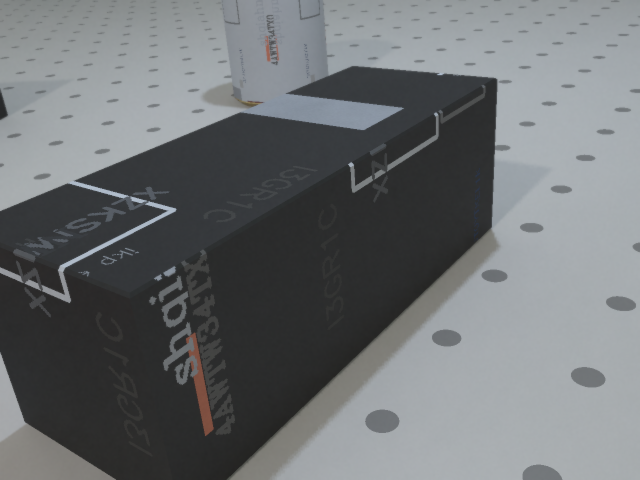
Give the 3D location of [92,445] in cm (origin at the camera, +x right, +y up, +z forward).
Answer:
(-6.2, -5.6, 18.7)

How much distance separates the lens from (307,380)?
0.207 m

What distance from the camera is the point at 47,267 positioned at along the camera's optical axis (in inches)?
6.29

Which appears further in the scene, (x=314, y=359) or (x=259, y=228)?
(x=314, y=359)

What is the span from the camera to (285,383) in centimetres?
19.8

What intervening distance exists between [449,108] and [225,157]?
0.085 metres

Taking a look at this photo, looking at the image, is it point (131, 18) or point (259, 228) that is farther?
point (131, 18)

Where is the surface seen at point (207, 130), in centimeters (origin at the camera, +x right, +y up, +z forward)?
(-4.0, 3.8, 24.1)

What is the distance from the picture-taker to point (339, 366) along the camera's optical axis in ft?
0.725

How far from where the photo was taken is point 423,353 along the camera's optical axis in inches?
8.99

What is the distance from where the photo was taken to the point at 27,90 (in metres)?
0.619

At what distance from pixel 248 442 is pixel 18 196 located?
260 mm

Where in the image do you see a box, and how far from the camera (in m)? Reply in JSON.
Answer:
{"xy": [238, 267], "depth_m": 0.170}

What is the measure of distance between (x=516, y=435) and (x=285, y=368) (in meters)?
0.067

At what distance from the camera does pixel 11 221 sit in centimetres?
18.2

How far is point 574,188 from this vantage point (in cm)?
33.7

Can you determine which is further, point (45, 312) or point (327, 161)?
point (327, 161)

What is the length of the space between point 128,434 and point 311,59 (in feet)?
1.224
